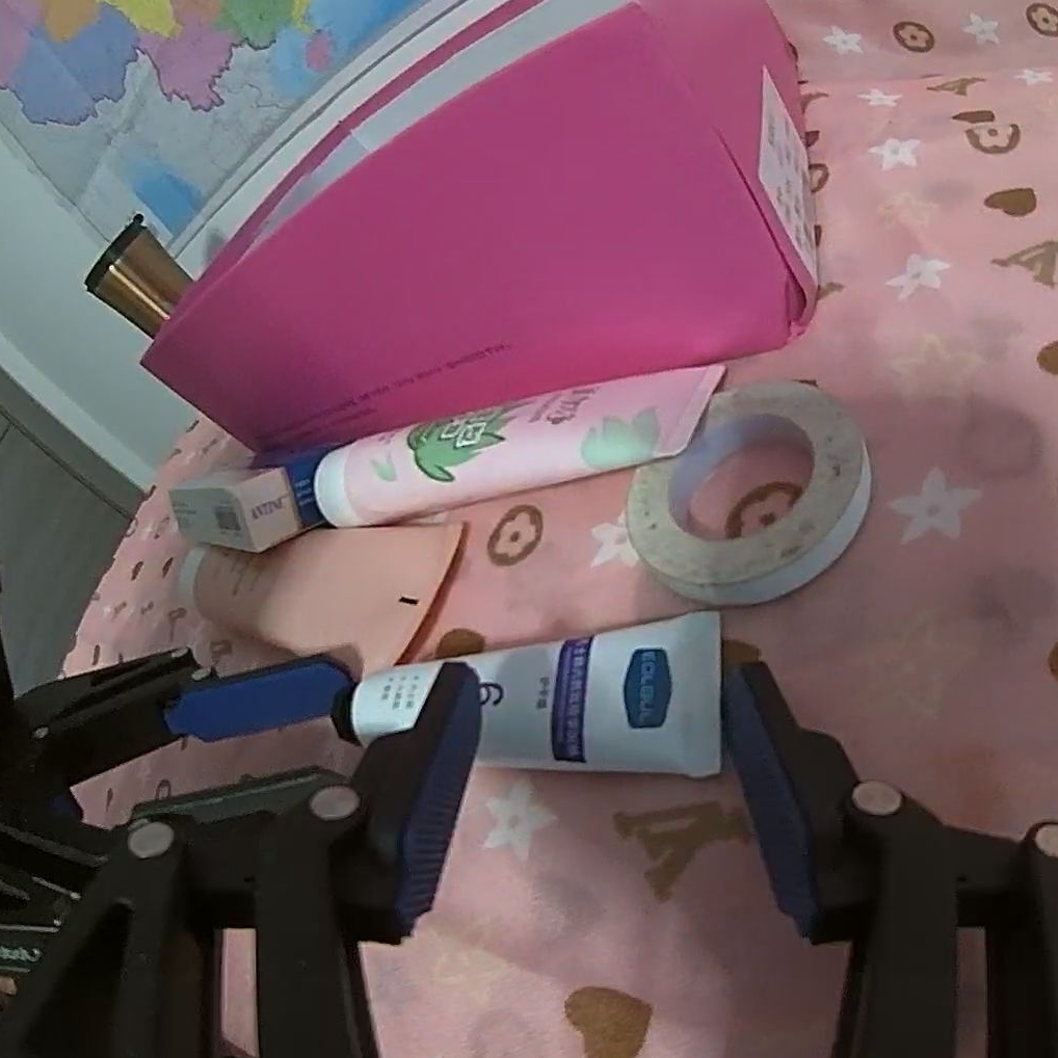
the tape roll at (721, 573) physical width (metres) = 0.06
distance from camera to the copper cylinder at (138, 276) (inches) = 17
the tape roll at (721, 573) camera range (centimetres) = 13
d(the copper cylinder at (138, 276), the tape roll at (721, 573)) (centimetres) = 59
